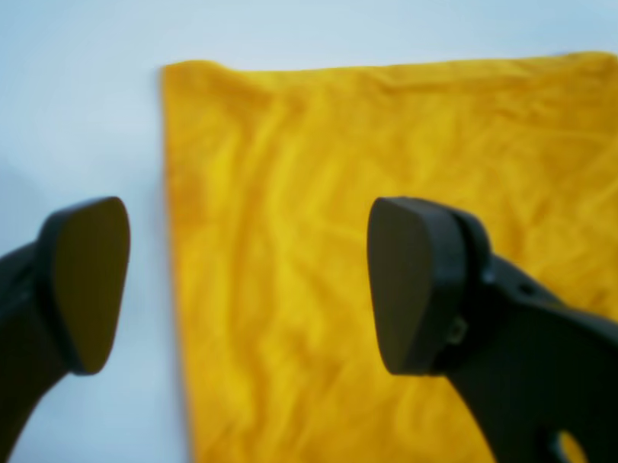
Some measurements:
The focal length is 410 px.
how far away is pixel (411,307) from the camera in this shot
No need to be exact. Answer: 8cm
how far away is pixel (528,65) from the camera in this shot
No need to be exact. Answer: 23cm
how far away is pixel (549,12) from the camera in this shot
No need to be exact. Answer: 24cm
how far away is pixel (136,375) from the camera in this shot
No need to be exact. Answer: 18cm
